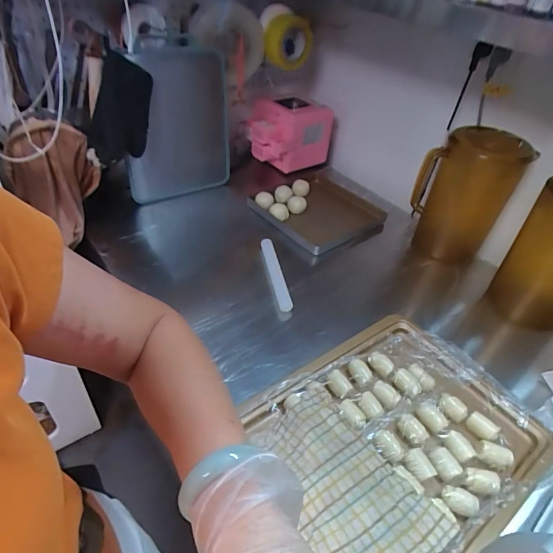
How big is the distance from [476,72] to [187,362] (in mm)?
898

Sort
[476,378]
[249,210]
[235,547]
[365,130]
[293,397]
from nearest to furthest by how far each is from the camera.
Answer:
1. [235,547]
2. [293,397]
3. [476,378]
4. [249,210]
5. [365,130]

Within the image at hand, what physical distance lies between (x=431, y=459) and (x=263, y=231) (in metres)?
0.665

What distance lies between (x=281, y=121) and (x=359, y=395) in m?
0.804

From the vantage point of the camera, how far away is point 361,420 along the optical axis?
604 millimetres

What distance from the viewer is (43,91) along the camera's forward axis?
0.879 m

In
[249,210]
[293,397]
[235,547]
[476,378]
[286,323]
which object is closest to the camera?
[235,547]

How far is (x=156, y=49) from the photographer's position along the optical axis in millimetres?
961

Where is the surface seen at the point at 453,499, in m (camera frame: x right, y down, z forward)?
(0.237, 0.300, 0.528)

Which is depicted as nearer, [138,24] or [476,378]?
[476,378]

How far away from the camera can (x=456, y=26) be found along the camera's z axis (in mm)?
798

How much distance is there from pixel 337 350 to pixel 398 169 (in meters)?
0.843

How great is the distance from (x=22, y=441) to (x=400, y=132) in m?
1.255

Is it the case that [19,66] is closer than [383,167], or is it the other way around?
[19,66]

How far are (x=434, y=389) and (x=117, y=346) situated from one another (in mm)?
544

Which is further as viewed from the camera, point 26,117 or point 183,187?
point 183,187

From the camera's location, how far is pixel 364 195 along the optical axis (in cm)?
115.6

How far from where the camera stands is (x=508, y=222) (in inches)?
37.90

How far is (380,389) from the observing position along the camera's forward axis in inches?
25.58

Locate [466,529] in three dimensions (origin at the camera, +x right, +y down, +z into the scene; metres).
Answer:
(0.243, 0.325, 0.505)

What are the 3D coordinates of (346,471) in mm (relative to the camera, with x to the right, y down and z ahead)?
(95, 265, 534)

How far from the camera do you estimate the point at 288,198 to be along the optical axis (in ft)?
3.551

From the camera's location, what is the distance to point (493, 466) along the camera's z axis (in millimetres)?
571
